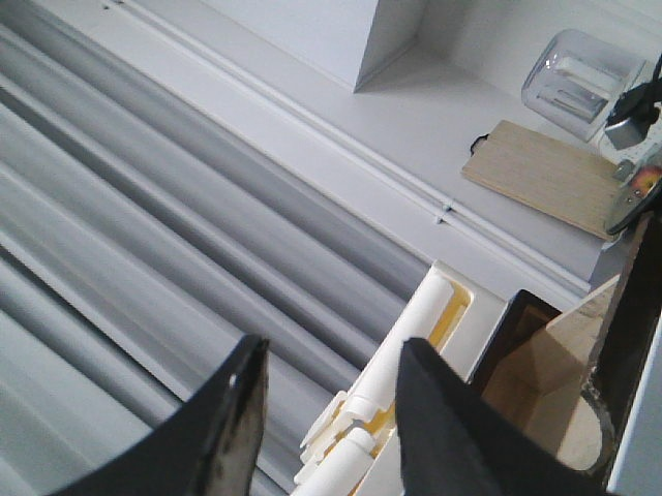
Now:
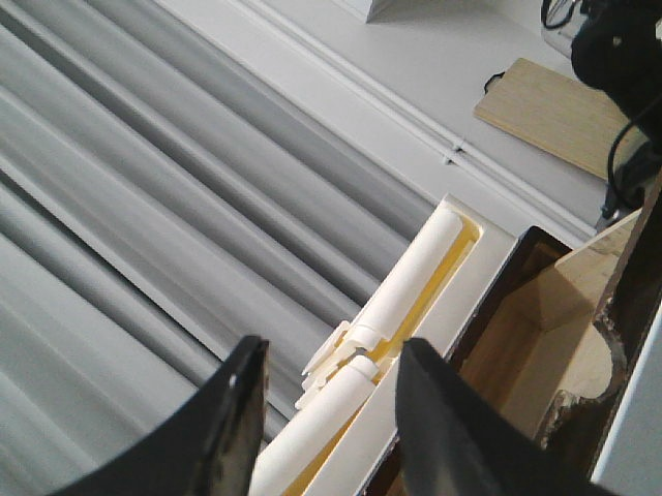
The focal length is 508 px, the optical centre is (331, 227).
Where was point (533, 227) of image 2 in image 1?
[522, 291]
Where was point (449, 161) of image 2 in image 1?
[440, 221]
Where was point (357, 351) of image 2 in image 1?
[354, 423]
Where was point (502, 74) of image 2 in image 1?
[486, 136]
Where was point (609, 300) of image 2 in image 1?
[593, 369]
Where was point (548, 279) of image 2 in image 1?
[541, 342]
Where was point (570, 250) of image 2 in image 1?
[559, 313]
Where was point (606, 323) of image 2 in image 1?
[592, 393]
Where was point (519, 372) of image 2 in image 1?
hidden
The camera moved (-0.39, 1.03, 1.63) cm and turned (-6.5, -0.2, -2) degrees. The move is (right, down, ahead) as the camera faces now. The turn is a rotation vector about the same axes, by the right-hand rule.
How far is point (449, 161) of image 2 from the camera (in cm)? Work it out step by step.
Match in image 1: (440, 221)
Lens distortion: small
Corrected for the turn = (440, 221) rotated by (6.5, 0.2, 2) degrees = (444, 167)
Shift in y = 167 − 161 = 6 px, too small to triangulate
Depth ≈ 115.1 cm
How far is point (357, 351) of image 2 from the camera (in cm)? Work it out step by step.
Match in image 1: (354, 423)
Lens distortion: small
Corrected for the turn = (354, 423) rotated by (6.5, 0.2, 2) degrees = (349, 360)
Shift in y = 360 − 351 = 9 px, too small to triangulate
Depth ≈ 37.8 cm
